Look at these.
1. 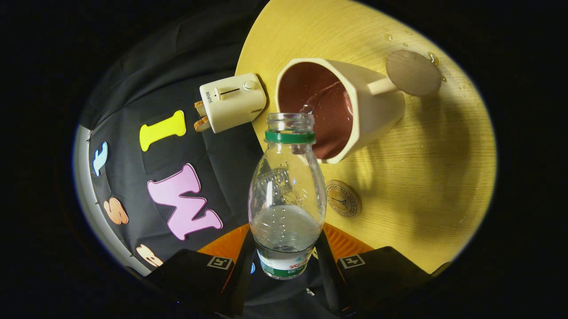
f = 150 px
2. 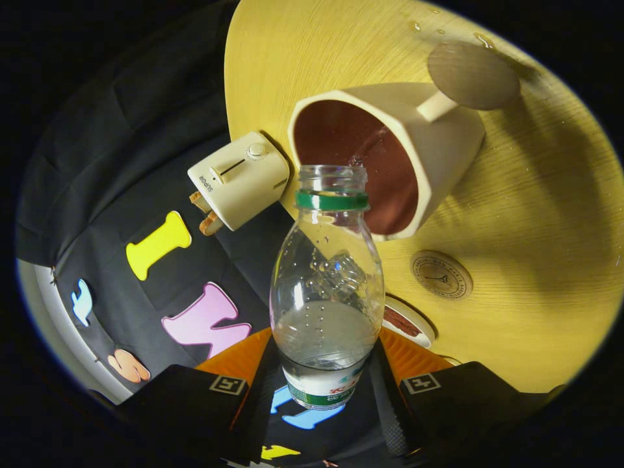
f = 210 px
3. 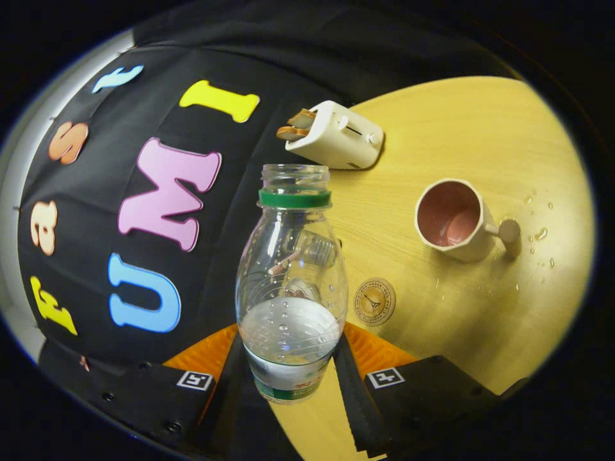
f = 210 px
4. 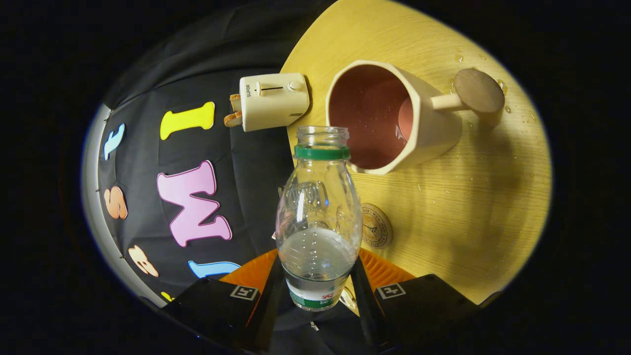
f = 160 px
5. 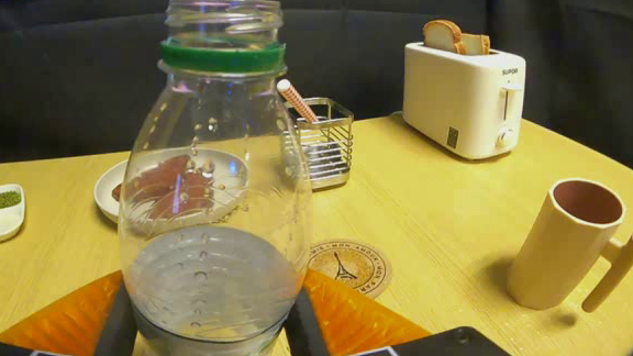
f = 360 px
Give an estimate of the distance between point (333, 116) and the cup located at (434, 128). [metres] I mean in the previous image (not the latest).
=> 0.082
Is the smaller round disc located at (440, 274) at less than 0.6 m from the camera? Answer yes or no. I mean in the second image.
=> Yes
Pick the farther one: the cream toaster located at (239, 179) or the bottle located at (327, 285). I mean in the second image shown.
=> cream toaster
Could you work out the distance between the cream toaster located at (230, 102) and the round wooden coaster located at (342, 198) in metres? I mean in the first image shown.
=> 0.370
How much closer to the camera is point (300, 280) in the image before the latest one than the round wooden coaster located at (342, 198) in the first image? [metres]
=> 0.178
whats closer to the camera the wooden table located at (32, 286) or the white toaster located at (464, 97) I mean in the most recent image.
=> wooden table
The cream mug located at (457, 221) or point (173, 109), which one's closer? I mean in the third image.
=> cream mug located at (457, 221)
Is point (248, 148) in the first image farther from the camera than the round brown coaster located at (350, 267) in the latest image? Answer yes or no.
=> Yes
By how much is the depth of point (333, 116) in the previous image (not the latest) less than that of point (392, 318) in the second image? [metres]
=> 0.288
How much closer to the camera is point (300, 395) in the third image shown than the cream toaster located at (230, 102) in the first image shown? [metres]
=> 0.209
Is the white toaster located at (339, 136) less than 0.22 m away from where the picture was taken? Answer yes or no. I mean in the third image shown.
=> No
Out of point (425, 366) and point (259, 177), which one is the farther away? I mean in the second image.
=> point (259, 177)
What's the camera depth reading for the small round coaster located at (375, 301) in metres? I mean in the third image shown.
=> 0.341
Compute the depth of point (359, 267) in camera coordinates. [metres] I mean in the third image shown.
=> 0.412
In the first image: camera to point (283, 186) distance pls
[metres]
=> 0.089
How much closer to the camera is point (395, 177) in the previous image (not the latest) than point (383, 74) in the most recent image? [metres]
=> 0.584
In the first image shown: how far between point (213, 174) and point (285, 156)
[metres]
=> 0.604
